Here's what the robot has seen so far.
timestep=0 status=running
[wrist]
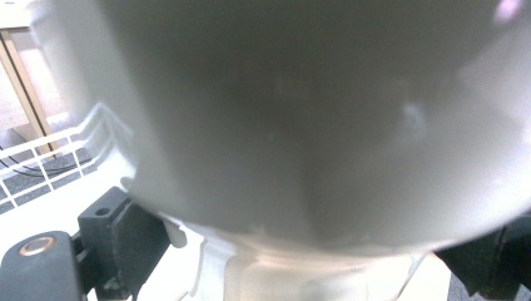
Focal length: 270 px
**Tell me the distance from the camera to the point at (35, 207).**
232 mm

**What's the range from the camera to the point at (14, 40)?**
1151 mm

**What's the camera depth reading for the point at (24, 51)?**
1190 mm

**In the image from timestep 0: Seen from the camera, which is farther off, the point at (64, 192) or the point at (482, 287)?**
the point at (64, 192)

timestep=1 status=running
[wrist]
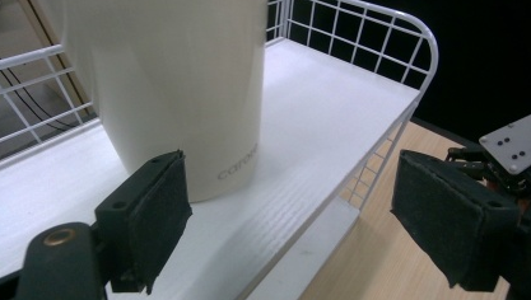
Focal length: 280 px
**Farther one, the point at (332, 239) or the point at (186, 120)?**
the point at (332, 239)

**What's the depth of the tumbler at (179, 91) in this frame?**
98 mm

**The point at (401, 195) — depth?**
93 mm

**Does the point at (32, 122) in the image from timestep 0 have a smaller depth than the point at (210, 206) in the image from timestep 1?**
no

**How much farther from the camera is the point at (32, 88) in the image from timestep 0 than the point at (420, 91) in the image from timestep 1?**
1018 mm

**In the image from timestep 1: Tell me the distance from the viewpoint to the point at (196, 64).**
94 mm

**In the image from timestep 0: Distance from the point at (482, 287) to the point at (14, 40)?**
1639 mm

